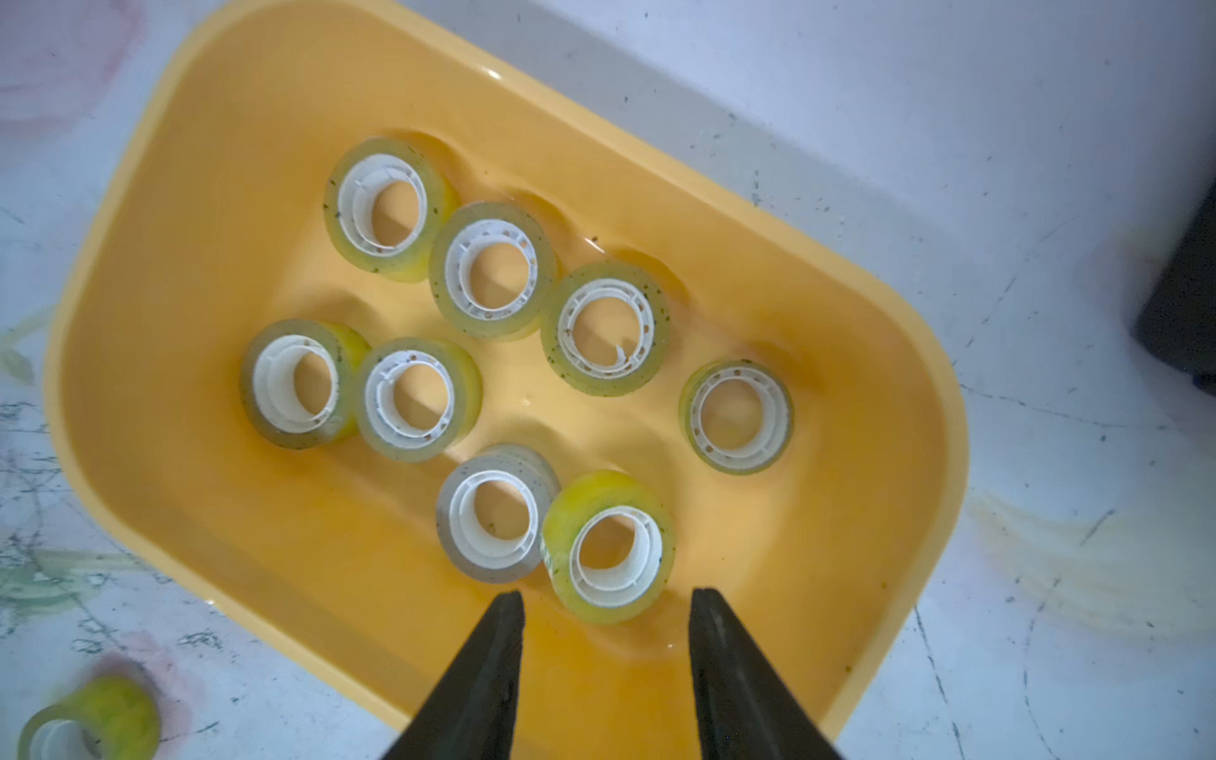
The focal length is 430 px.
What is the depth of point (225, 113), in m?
0.133
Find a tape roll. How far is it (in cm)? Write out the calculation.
Position in the image: (289, 425)
Edge pixels: (240, 374), (357, 393)
Span in the image = √((357 - 240)² + (393 - 374)²) = 119 px
Real span ≈ 4.8 cm
Distance from the camera = focal length × real span / span in the image = 430 × 4.8 / 119 = 17.3 cm
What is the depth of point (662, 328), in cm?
15.9
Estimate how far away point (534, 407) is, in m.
0.180
